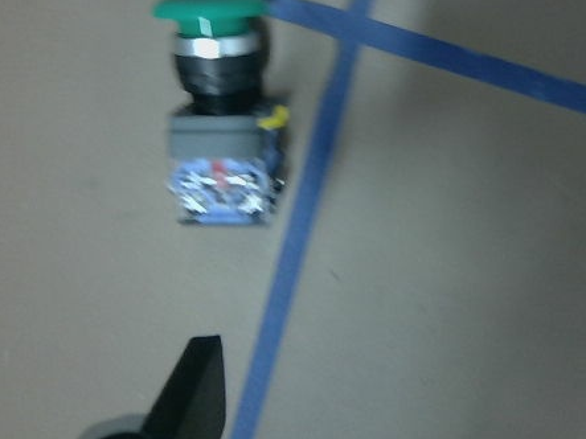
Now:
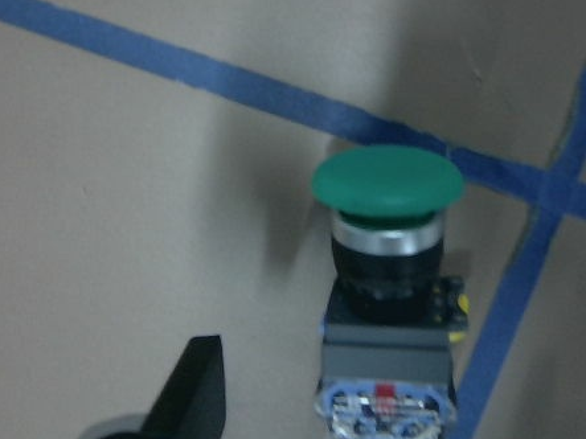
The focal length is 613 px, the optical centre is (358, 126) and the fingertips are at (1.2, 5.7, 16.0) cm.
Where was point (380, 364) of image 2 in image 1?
[213, 146]
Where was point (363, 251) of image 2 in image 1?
[192, 56]
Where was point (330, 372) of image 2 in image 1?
[176, 155]
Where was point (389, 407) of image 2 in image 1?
[222, 182]
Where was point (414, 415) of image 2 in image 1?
[240, 187]
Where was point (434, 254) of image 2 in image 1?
[252, 62]
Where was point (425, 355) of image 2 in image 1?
[245, 137]
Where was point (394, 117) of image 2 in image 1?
out of view
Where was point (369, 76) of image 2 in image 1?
out of view
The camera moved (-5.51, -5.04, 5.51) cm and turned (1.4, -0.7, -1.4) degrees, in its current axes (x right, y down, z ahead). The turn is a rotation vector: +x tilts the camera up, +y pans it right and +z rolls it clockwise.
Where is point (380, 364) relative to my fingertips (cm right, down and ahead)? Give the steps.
In image 1: (213, 146)
Lens distortion: small
Without the rotation = (213, 146) rotated by (-1.4, 0.7, 1.4) degrees = (220, 157)
Shift in y = 157 - 364 = -207 px
Pixels from centre = 157 - 126 = 31 px
Depth = (focal length · move down - pixels from centre · move ahead) / shift = (613 · (-5.04) - 31 · 5.51) / (-207) = (-3089.52 - 170.81) / (-207) = -3260.33 / (-207) = 15.8 cm
Right of the camera = (x - centre x) · depth / focal length = (380 - 358) · 15.8 / 613 = 0.6 cm
Down from the camera = (y - centre y) · depth / focal length = (364 - 126) · 15.8 / 613 = 6.1 cm
Offset = (right, down, depth) - fingertips = (0.6, 6.1, 15.8) - (1.2, 5.7, 16.0) = (-0.6, 0.4, -0.2) cm
Would closing now pinch that exact spot? yes
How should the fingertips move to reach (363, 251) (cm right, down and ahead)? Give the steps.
In image 1: (192, 56)
Lens distortion: small
Without the rotation = (192, 56) rotated by (-1.4, 0.7, 1.4) degrees = (202, 67)
Shift in y = 67 - 251 = -184 px
Pixels from centre = 67 - 126 = -59 px
Depth = (focal length · move down - pixels from centre · move ahead) / shift = (613 · (-5.04) - (-59) · 5.51) / (-184) = (-3089.52 - (-325.09)) / (-184) = -2764.43 / (-184) = 15.0 cm
Right of the camera = (x - centre x) · depth / focal length = (363 - 358) · 15.0 / 613 = 0.1 cm
Down from the camera = (y - centre y) · depth / focal length = (251 - 126) · 15.0 / 613 = 3.1 cm
Offset = (right, down, depth) - fingertips = (0.1, 3.1, 15.0) - (1.2, 5.7, 16.0) = (-1.1, -2.6, -1.0) cm
Would closing now pinch that exact spot? no
